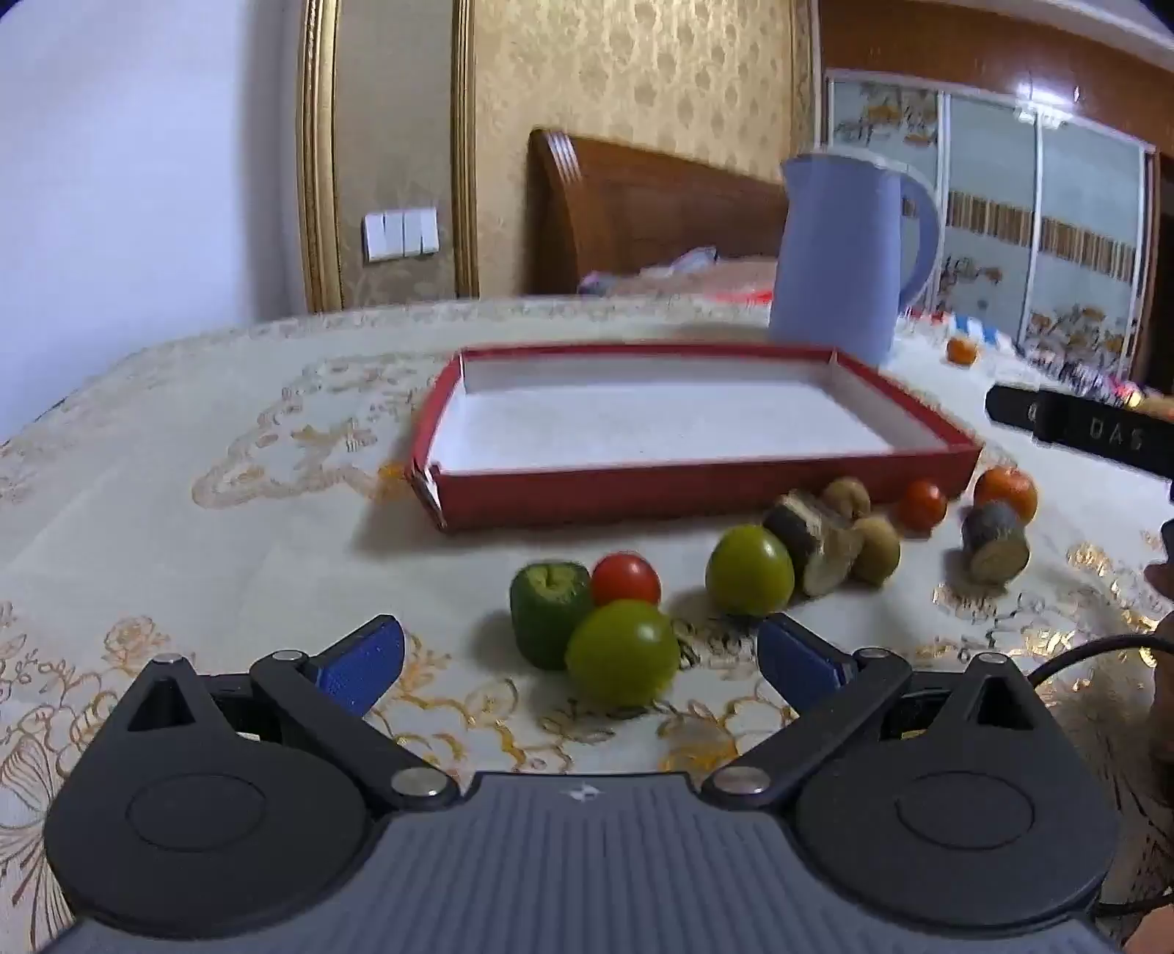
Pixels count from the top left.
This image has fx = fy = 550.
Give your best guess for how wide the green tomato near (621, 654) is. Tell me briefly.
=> Probably around 3.3 centimeters.
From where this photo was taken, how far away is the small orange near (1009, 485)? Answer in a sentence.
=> It's about 24.4 centimeters away.
